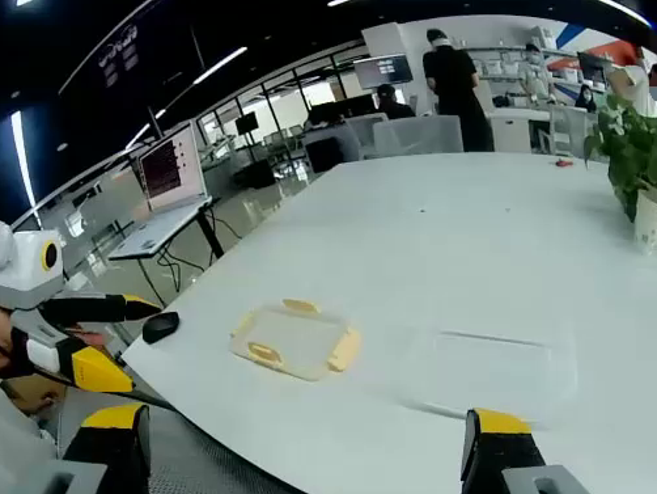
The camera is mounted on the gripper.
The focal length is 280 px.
[request] Work out how far the desk located at (471,243) is from the latched container located at (293,340). (Unit: cm)
[reply] 36
[request] How far does the desk located at (471,243) lie from the point of view of this shot, in cm?
[reply] 46
[request] Out of the spot at pixel (487,323) and the table located at (511,231), which one is the farther away?
[reply] table located at (511,231)
[request] Is the latched container located at (293,340) nearer to the point the photo was taken from than the spot at pixel (411,114)?
[reply] Yes.
[request] Tell me the distance between the camera and the spot at pixel (254,252). (Unit: cm)
[reply] 68
[request] Please report the distance between the lens and the spot at pixel (217,64). (Unit: cm)
[reply] 384
[request] The spot at pixel (283,144) is how far from the camera, in cm?
[reply] 515
